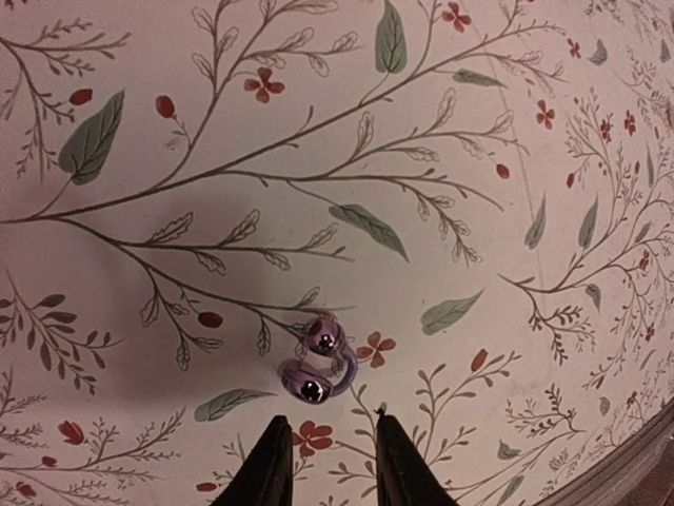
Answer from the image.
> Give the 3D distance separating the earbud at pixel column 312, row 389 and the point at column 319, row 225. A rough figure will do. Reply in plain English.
From the earbud at pixel column 312, row 389 to the point at column 319, row 225 it is 0.06 m.
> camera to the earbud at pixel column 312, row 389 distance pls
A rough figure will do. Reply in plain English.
Measured from the camera, the earbud at pixel column 312, row 389 is 0.12 m away.
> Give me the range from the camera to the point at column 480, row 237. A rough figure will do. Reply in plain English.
The point at column 480, row 237 has a depth from the camera of 0.14 m.
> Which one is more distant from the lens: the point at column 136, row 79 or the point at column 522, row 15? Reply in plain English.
Seen from the camera, of the point at column 136, row 79 and the point at column 522, row 15 the further one is the point at column 522, row 15.
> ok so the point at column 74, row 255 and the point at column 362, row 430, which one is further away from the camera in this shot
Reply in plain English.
Of the point at column 74, row 255 and the point at column 362, row 430, the more distant from the viewpoint is the point at column 362, row 430.
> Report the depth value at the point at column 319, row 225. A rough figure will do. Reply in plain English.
The camera depth at the point at column 319, row 225 is 0.12 m.
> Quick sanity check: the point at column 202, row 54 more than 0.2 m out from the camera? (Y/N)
N
